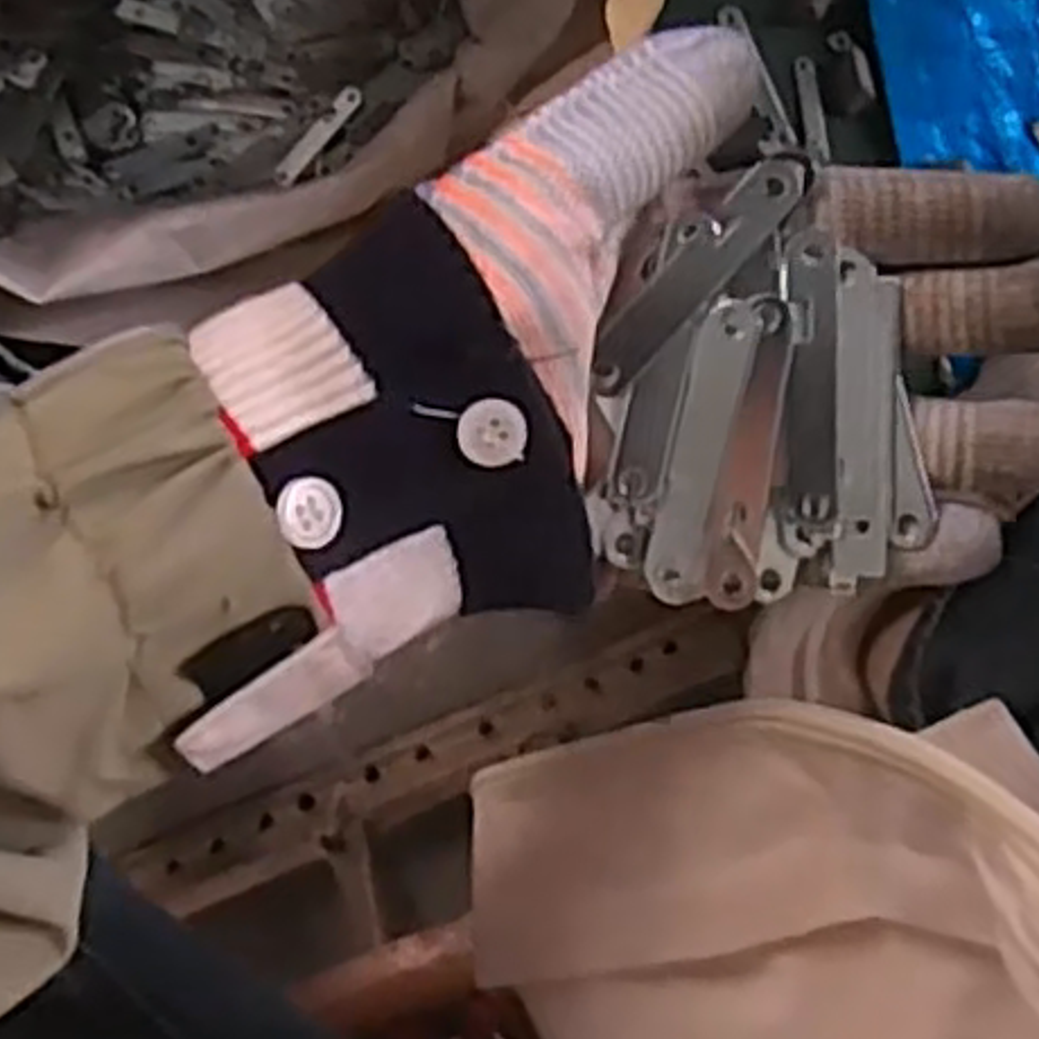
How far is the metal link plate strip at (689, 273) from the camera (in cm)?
25.8
